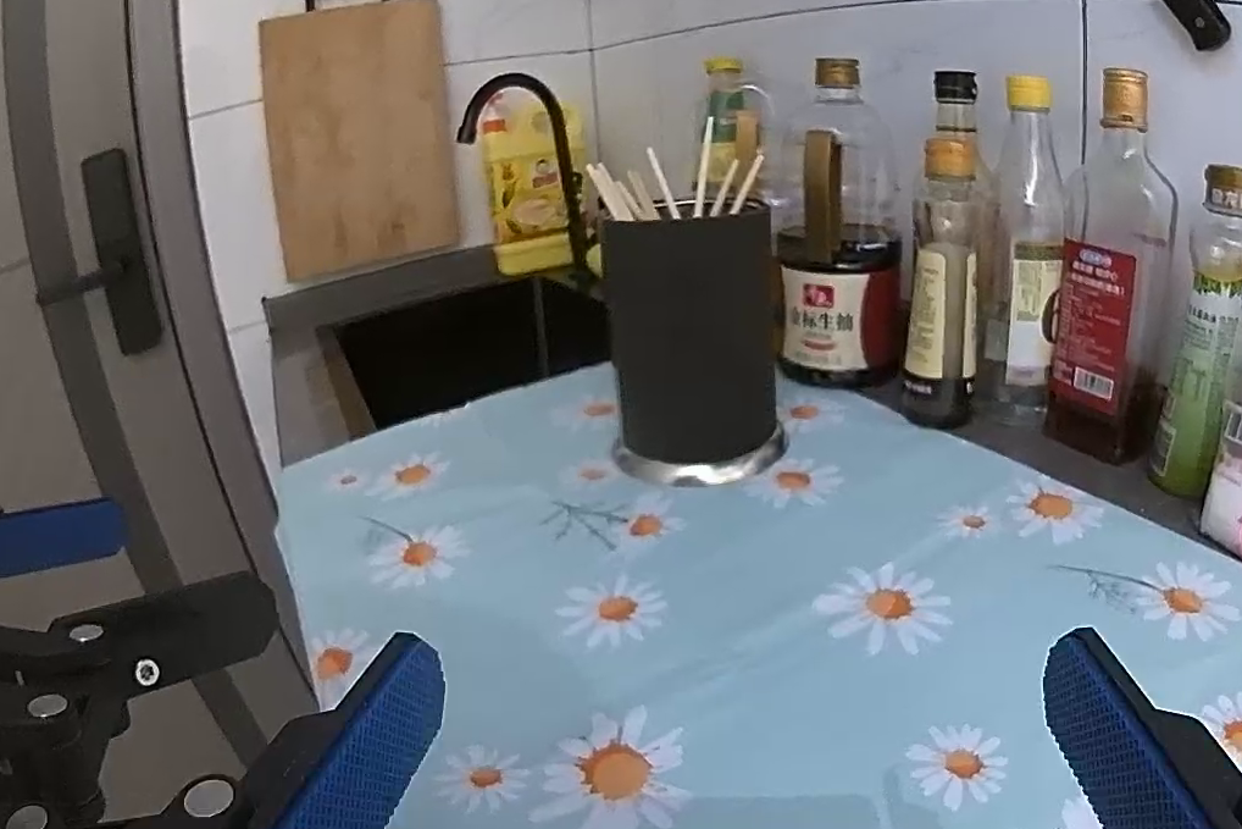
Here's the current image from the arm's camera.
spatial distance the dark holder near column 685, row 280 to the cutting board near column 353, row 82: 71.6cm
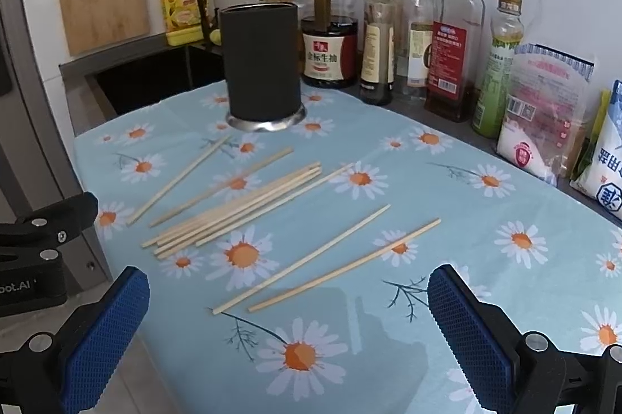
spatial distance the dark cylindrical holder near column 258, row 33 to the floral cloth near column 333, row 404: 39.3cm
